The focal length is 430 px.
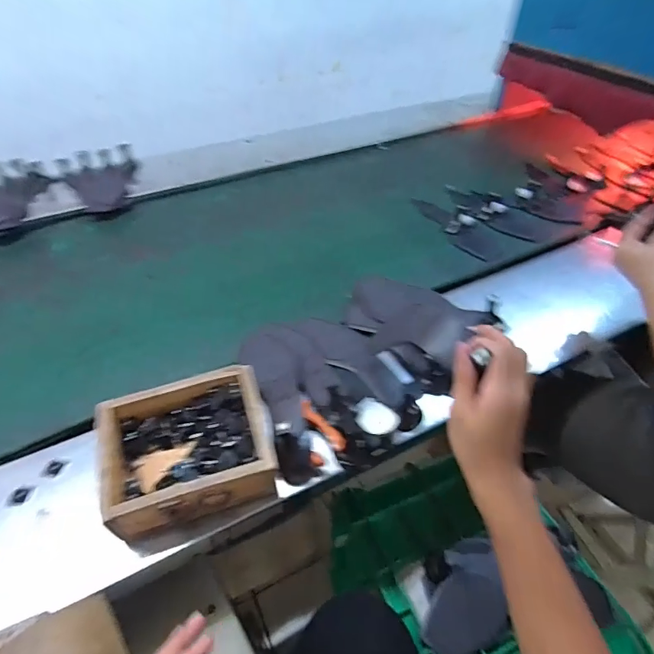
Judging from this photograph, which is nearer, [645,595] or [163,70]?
[645,595]

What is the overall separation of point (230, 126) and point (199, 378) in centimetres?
223.7

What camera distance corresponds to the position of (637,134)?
4.051ft

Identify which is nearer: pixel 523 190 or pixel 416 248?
pixel 416 248

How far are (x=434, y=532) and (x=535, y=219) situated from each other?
2.203 feet

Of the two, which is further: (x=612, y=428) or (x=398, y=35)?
(x=398, y=35)

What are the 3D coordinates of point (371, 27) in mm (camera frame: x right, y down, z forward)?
(239, -1604, 2315)

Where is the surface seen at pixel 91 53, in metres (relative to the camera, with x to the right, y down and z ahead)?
(-1.009, -1.173, 1.853)

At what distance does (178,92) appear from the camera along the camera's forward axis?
220.1 cm

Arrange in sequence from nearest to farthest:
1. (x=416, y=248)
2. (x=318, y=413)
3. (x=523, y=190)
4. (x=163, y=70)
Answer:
1. (x=318, y=413)
2. (x=416, y=248)
3. (x=523, y=190)
4. (x=163, y=70)

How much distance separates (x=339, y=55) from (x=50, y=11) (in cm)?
135.3

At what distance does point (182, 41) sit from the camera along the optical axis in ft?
6.863

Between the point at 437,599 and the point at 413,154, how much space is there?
3.276ft

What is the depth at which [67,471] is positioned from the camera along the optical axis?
0.519m

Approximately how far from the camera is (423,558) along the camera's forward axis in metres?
0.679

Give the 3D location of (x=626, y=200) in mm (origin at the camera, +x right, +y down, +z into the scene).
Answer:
(639, -270, 924)

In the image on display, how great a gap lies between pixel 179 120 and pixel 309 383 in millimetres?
2181

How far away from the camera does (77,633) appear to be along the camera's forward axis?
39.4cm

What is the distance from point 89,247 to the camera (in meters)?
0.848

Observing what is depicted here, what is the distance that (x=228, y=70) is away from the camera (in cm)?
226.6

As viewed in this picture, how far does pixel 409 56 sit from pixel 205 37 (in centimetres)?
107.1

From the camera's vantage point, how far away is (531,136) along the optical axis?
4.451 feet

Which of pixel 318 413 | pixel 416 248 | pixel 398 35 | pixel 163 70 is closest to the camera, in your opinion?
pixel 318 413
